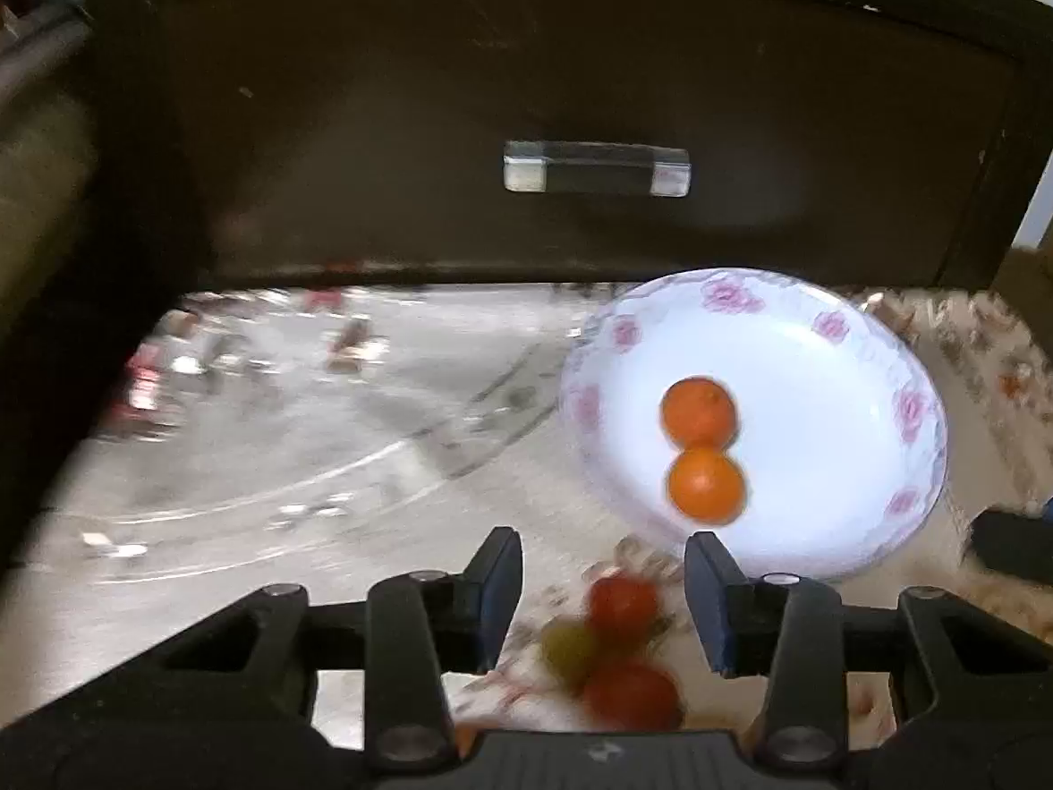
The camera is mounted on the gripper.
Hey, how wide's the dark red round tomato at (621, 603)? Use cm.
2.7 centimetres
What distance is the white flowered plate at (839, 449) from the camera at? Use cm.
30.8 centimetres
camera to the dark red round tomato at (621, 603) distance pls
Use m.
0.237 metres
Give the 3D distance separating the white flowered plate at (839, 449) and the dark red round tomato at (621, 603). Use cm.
13.9 centimetres
